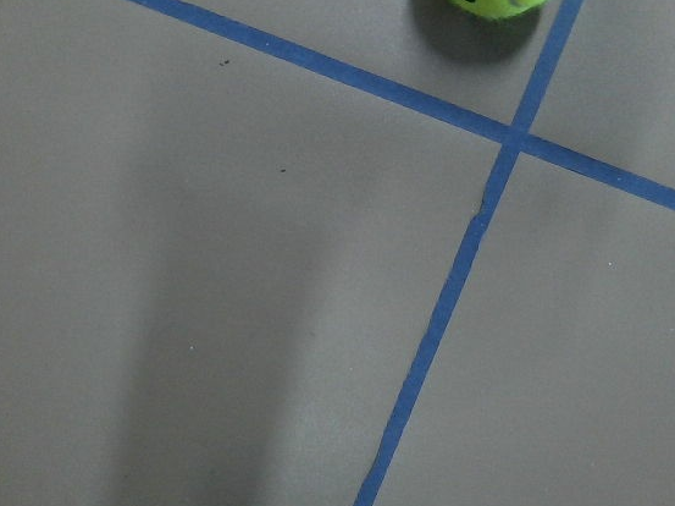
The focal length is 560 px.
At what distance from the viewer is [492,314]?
30.7cm

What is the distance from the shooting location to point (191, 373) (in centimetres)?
32.2

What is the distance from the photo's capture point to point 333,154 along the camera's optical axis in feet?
0.998

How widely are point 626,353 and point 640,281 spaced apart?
0.040m

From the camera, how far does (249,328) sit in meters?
0.317

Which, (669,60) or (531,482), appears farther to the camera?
(531,482)

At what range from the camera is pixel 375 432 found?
31.8 cm

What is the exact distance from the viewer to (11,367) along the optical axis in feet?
1.077

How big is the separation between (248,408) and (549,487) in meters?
0.174

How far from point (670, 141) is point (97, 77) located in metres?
0.308

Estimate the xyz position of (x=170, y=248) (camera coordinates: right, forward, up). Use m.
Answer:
(-0.093, 0.315, 0.002)

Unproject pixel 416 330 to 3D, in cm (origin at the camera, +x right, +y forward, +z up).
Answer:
(4.4, 31.1, -4.3)

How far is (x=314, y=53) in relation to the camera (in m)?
0.299

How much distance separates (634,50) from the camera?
28.8cm

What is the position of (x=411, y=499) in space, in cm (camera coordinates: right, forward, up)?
(4.2, 32.1, -14.0)

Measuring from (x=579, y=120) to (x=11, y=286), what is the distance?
1.069ft

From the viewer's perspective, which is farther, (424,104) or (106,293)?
(106,293)

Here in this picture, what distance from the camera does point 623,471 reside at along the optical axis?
0.311 metres

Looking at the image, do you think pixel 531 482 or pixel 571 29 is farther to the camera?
pixel 531 482

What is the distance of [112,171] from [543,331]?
9.92 inches
